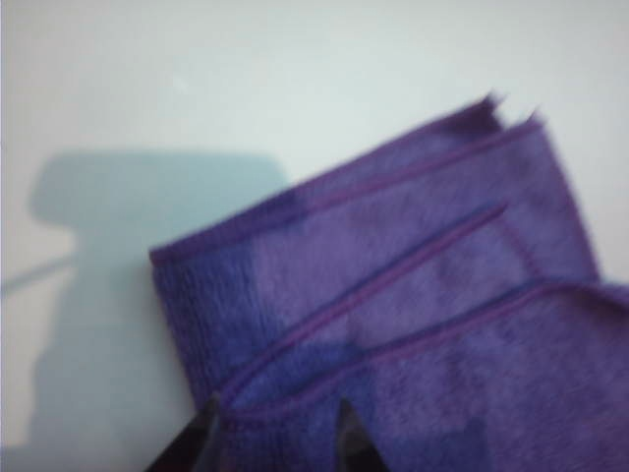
Less than 8 centimeters from the camera: is that where the cloth @ 413,295 is? (Y/N) N
Less than 7 centimeters from the camera: is that where the spot at 88,274 is? (Y/N) N
Less than 10 centimeters from the camera: is that where the spot at 507,119 is? (Y/N) N
